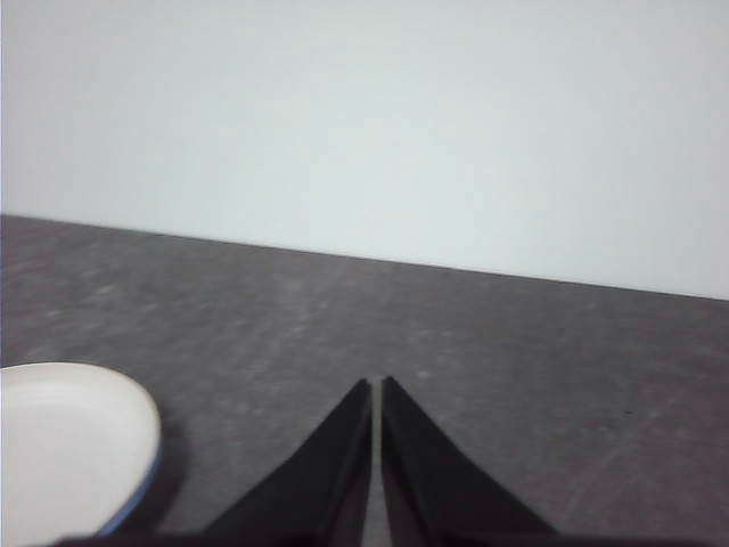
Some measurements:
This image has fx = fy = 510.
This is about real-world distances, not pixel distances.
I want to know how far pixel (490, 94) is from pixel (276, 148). 0.301m
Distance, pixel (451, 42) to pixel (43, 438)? 0.584m or so.
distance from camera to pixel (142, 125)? Somewhere near 0.758m.
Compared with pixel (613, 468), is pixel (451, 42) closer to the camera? No.
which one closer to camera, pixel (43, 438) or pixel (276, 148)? I'd say pixel (43, 438).
